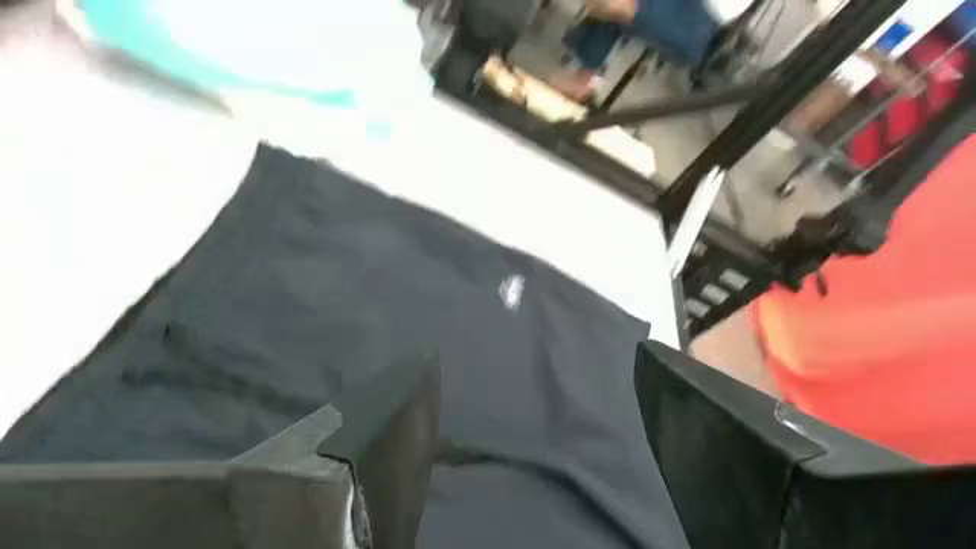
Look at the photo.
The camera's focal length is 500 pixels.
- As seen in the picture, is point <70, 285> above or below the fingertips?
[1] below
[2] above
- [2] above
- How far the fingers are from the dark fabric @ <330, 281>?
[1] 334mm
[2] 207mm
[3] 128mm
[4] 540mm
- [1] 334mm
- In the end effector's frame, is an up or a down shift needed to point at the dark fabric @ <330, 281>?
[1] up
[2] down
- [2] down
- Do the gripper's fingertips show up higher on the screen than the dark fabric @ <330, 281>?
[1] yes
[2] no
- [2] no
